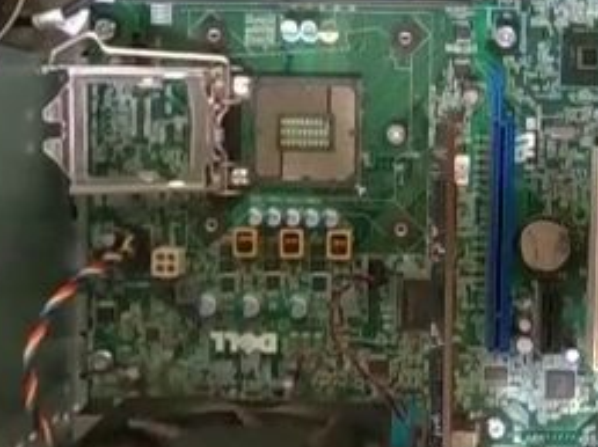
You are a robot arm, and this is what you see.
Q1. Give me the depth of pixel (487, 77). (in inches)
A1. 13.8

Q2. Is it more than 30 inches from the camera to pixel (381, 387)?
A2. no

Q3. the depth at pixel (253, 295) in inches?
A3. 14.3

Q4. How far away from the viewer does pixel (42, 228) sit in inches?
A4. 13.6

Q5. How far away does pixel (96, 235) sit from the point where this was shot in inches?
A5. 14.6

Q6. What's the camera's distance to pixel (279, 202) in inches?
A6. 14.2

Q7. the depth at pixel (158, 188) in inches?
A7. 13.8

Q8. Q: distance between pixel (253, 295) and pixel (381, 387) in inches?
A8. 2.4

